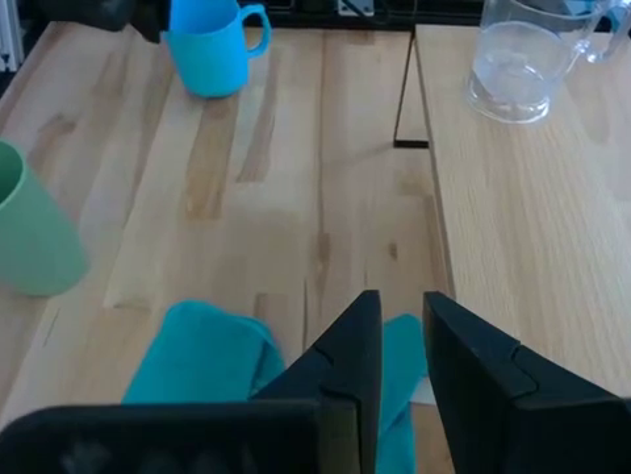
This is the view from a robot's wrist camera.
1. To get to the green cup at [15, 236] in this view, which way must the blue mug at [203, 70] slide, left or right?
Left.
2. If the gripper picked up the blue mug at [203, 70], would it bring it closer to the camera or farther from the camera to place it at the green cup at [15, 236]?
Closer.
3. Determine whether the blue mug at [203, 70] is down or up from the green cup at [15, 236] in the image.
Up.
